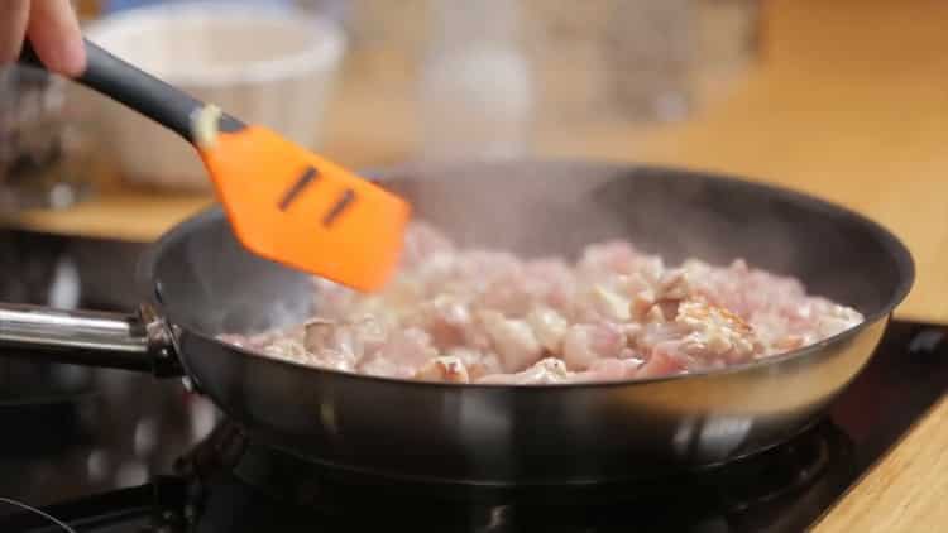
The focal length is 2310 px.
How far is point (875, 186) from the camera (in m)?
1.117
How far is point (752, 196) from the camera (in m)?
0.951
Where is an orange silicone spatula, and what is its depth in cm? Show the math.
Location: (267, 181)
Opposite edges: (24, 48), (392, 264)
Apparent size = sqrt((392 - 24)^2 + (264 - 48)^2) = 427 px
Actual size ≈ 15.7 cm
Distance from the camera = focal length * actual size / apparent size = 2310 * 15.7 / 427 = 84.9 cm
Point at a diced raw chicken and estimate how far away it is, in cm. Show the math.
Location: (554, 318)
Opposite edges: (220, 339), (857, 313)
Apparent size = sqrt((857 - 220)^2 + (339 - 313)^2) = 638 px
Actual size ≈ 23.5 cm
Distance from the camera = focal length * actual size / apparent size = 2310 * 23.5 / 638 = 85.1 cm
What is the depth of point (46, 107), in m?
1.091
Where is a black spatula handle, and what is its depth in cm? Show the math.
Location: (137, 90)
Opposite edges: (25, 44), (235, 130)
Apparent size = sqrt((235 - 25)^2 + (130 - 44)^2) = 227 px
Actual size ≈ 8.1 cm
Distance from the camera = focal length * actual size / apparent size = 2310 * 8.1 / 227 = 82.4 cm
